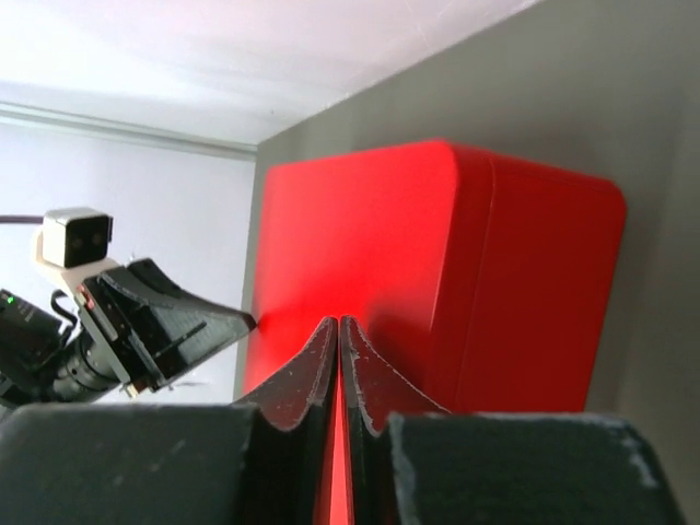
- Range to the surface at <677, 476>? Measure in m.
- 0.112m
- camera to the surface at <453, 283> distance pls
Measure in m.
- 0.112m
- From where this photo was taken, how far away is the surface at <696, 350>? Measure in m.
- 0.110m
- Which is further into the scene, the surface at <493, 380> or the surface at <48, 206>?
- the surface at <48, 206>
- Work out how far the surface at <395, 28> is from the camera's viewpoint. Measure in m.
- 0.222m
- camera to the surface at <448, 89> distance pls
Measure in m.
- 0.223m
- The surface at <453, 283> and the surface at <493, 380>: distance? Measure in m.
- 0.032m
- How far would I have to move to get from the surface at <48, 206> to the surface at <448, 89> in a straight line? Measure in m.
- 0.733m
